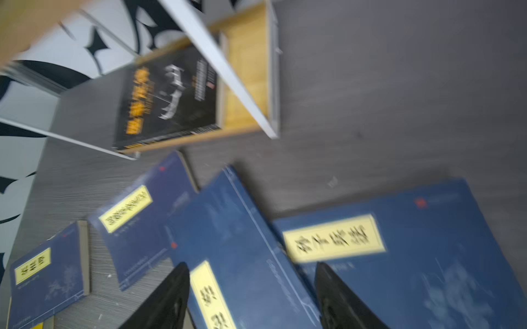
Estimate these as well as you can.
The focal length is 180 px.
Would the yellow title label at (x=350, y=237) be on the left or right hand side of a person looking over the camera's shoulder?
[A] left
[B] right
B

Where, left or right, would the outermost navy book at (x=410, y=247) be in a left-right mirrored copy of the picture?
[A] right
[B] left
B

